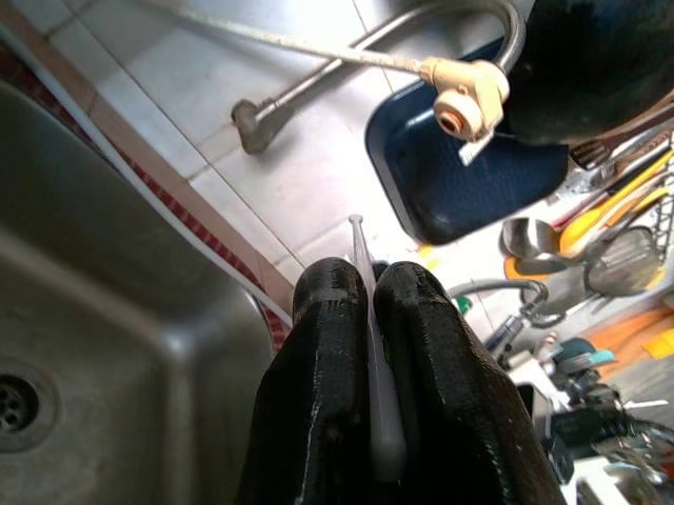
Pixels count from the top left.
Input: What's the distance from my viewpoint to point (594, 85)?
Output: About 38.4 centimetres.
Input: Estimate the true distance between point (160, 394) and point (258, 49).
Output: About 40.9 centimetres.
Input: I'm wondering how far point (379, 162) is from point (77, 41).
Output: About 35.7 centimetres.
Input: What's the length of the vector from point (82, 424) to point (244, 197)?
Output: About 31.0 centimetres.
Input: In terms of depth, which comes first from the camera: point (244, 197) or point (258, 49)?
Output: Point (258, 49).
